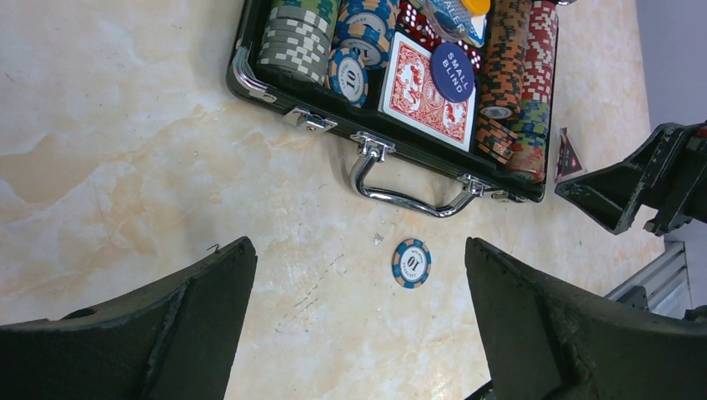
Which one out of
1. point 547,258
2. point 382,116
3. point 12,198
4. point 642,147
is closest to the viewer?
point 12,198

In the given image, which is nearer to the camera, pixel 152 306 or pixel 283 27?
pixel 152 306

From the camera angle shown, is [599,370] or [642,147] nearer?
[599,370]

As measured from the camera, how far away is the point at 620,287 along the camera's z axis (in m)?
0.510

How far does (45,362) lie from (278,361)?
196 millimetres

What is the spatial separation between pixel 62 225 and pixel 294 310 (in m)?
0.134

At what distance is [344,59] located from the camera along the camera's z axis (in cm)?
23.1

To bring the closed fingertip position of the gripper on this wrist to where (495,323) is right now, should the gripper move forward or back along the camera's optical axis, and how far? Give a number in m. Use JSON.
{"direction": "back", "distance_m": 0.033}

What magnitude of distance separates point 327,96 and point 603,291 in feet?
1.575

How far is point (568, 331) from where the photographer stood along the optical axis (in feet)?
0.249

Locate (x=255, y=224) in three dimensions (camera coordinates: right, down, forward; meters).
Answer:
(-0.065, 0.015, 0.225)

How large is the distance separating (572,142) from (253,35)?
0.414m

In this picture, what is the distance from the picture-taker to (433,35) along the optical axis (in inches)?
11.07

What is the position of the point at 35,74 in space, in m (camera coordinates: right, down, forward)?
(-0.154, -0.060, 0.169)

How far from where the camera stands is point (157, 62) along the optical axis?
19.7 centimetres

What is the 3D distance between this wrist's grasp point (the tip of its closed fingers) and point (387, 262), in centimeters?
13.7

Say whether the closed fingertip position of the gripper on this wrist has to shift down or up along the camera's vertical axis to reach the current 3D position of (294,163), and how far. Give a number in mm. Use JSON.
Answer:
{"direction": "up", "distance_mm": 44}

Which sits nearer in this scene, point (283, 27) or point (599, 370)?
point (599, 370)

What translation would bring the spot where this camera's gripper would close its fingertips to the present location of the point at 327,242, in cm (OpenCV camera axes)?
(-2.3, 1.0, 10.3)

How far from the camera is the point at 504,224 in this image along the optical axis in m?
0.366

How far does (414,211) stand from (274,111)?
0.140 meters

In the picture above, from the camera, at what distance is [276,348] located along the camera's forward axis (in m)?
0.229

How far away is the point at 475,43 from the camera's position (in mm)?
311

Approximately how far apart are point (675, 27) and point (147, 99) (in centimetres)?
79.1

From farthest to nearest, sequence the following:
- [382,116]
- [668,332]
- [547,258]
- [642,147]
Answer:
1. [547,258]
2. [642,147]
3. [382,116]
4. [668,332]

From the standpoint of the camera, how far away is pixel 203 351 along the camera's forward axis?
101 millimetres

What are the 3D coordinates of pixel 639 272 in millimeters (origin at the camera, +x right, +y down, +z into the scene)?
(432, 111, 550)
